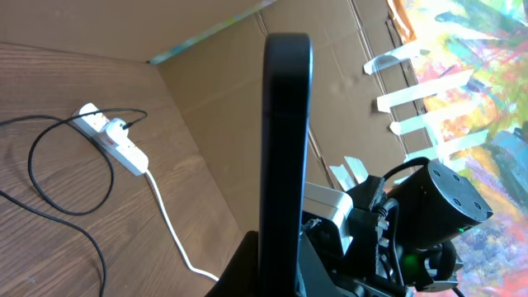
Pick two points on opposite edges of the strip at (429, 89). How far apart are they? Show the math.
Real size ~ 33.0 cm
Edges: (378, 106), (470, 77)
Size in the image = sqrt((470 - 378)**2 + (106 - 77)**2) = 96 px
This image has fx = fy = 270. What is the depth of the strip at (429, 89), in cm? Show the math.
Depth = focal length * real size / size in the image = 270 * 33.0 / 96 = 92.8 cm
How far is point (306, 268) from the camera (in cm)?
7.0
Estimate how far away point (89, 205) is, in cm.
52.6
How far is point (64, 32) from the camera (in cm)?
56.4
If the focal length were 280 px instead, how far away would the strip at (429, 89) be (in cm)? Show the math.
Depth = focal length * real size / size in the image = 280 * 33.0 / 96 = 96.2 cm
